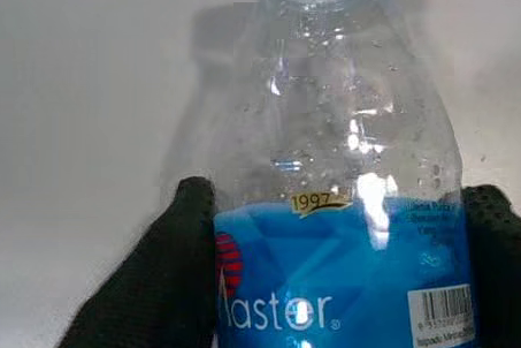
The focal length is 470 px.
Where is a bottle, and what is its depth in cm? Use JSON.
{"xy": [346, 317], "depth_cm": 6.9}
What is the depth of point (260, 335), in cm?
7.1
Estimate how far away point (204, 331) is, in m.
0.077
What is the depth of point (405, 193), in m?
0.077
